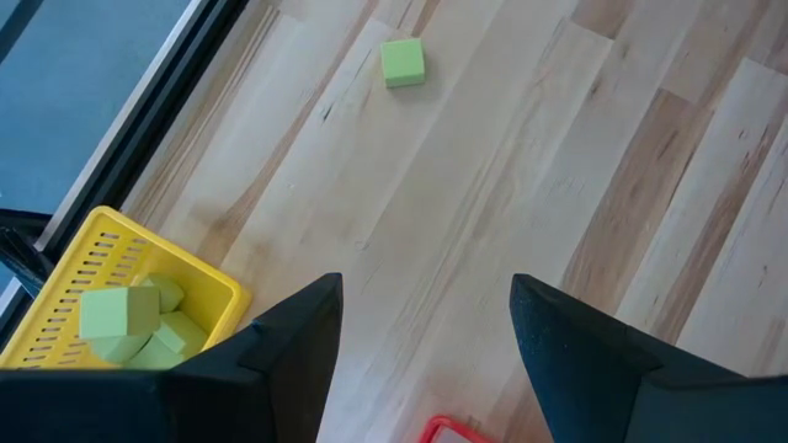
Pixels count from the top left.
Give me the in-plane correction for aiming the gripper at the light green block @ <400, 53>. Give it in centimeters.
0.8cm to the left; 7.5cm up
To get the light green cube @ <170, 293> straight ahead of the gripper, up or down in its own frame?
Down
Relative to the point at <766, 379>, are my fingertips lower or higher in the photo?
Higher
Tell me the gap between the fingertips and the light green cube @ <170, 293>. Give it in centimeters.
24.2cm
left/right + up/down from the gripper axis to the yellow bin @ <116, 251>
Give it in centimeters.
20.8cm to the left; 5.7cm down
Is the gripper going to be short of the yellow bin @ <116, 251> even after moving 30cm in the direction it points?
No
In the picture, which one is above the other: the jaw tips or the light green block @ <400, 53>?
The light green block @ <400, 53>
